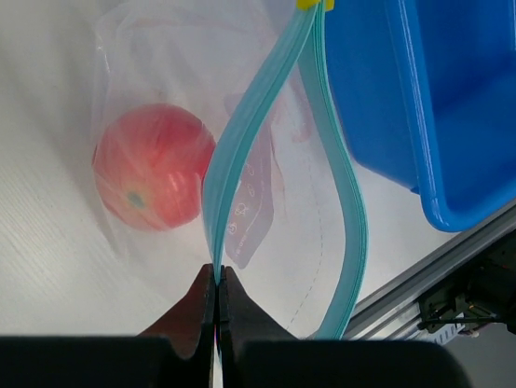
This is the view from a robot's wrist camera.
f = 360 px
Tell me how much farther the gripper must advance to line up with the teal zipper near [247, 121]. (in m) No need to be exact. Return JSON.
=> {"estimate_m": 0.02}
